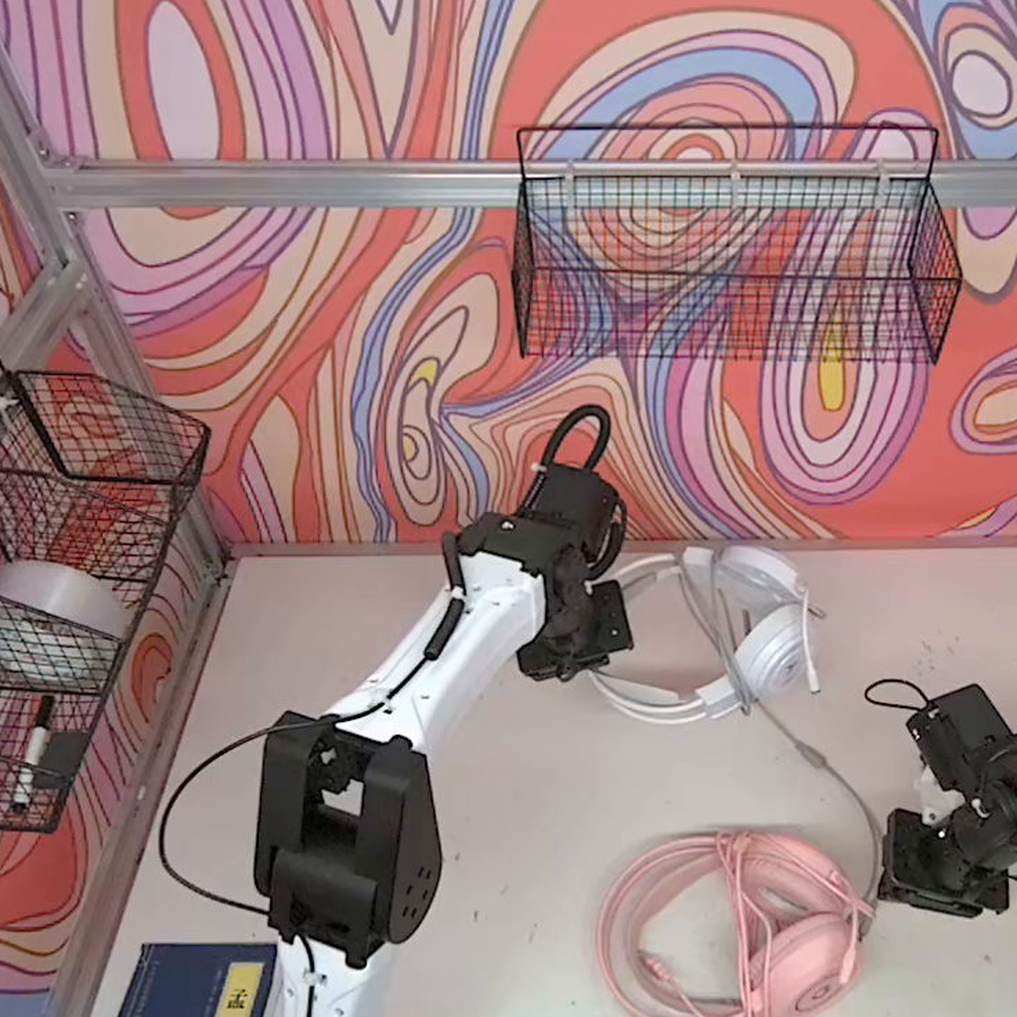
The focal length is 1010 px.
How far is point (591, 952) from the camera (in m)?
0.91
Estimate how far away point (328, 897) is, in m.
0.58
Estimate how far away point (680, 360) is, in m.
1.11
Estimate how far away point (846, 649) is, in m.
1.16
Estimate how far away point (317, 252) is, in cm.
99.6
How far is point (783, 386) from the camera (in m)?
1.13
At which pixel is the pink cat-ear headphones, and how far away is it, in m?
(801, 924), 0.828 m
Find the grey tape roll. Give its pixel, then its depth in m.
(64, 627), 0.713 m
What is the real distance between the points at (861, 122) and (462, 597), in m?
0.60
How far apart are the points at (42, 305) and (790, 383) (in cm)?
73.5
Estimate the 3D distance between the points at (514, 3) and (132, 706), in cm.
78.6
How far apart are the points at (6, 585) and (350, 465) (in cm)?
48.8
